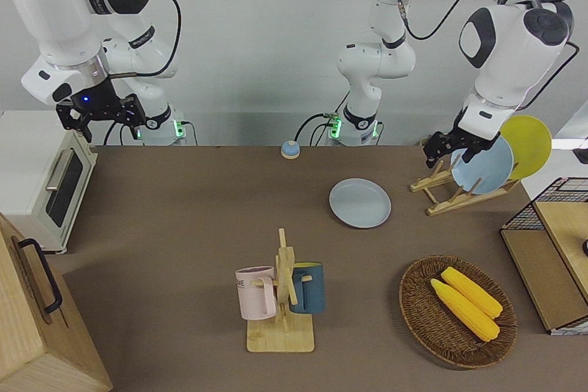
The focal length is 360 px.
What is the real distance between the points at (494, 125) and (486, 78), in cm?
8.5
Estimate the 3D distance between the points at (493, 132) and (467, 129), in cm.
4.3
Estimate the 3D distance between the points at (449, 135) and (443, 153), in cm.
4.5
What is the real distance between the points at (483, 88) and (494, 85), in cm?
2.0
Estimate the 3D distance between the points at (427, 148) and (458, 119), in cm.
8.5
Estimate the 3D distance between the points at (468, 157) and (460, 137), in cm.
11.2
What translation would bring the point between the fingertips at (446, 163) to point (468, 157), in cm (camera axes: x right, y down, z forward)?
4.5, -1.2, -1.2
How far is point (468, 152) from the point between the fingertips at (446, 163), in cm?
5.1
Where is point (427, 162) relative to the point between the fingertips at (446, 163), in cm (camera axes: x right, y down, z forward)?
-5.4, 0.0, -2.1
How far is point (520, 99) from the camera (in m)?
0.642
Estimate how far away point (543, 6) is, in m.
0.630
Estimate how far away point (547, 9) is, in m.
0.564
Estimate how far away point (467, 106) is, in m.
0.672
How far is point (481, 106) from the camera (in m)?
0.661
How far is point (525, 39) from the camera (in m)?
0.559
